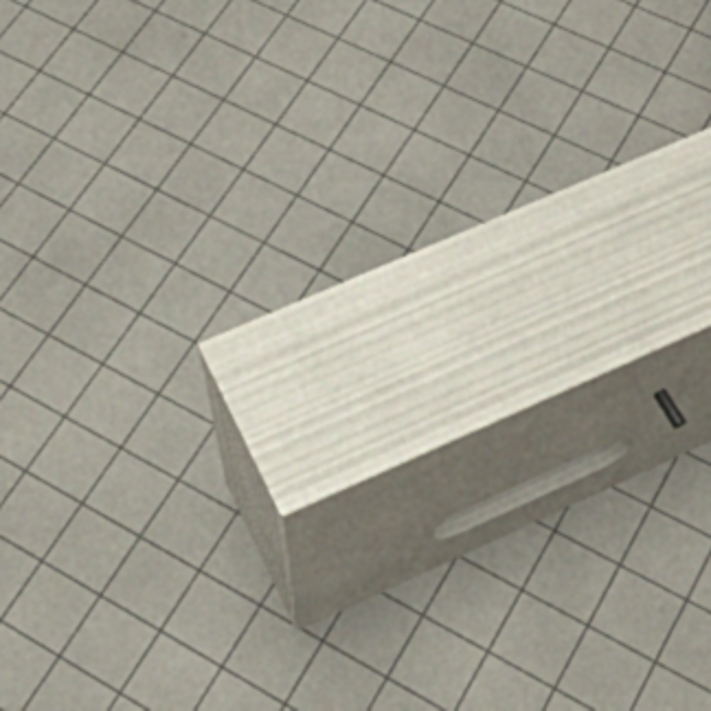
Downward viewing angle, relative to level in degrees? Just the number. 63
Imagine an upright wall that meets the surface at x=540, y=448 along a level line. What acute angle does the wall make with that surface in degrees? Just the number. 0
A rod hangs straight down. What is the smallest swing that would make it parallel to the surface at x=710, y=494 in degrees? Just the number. 90
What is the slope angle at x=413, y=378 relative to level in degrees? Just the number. 0
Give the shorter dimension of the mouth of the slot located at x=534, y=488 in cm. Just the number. 2.0
